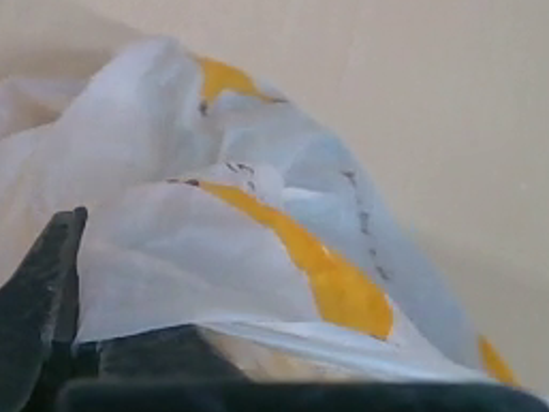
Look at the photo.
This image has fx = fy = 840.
Say the depth of pixel <539, 161>. [cm] Just the number.
49.1
distance camera pixel <421, 131>
[cm] Just the number.
43.3
What's the distance between pixel <539, 161> and pixel <95, 278>? [cm] Just the number.
41.9
In three-dimensional space, how far apart are pixel <391, 99> and pixel <421, 131>? [cm] Just the number.
2.5
Is it pixel <95, 278> or pixel <417, 210> that's farther from the camera?
pixel <417, 210>
What's the depth of pixel <481, 265> in this frame? [cm] Just the number.
45.7
Tell me the distance from the camera to pixel <391, 99>. [cm] Just the number.
42.1
If I'm looking through this camera, how far away is pixel <471, 195>? [cm] Just the number.
45.4
